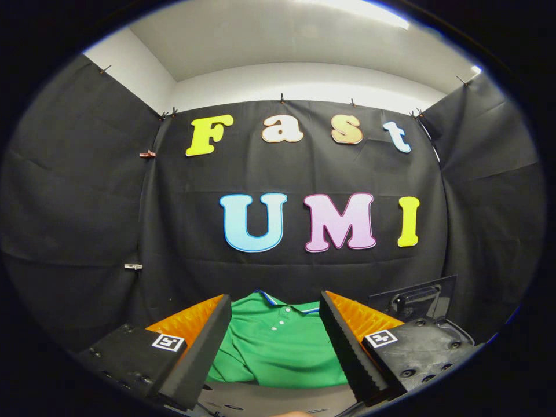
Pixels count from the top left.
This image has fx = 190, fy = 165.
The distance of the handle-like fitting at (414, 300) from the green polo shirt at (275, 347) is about 0.411 m.
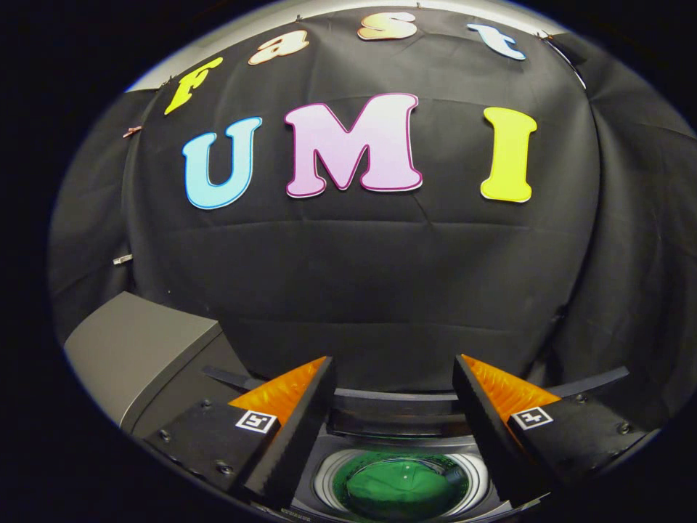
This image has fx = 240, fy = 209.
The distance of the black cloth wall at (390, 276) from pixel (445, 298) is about 0.180 m.
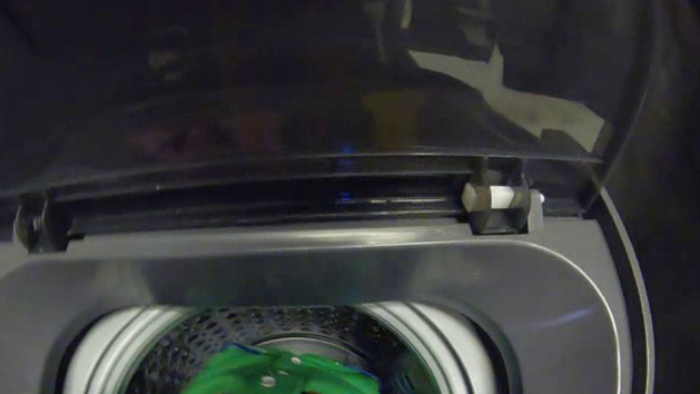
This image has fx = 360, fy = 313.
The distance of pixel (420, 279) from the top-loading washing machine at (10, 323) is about 0.220 m.
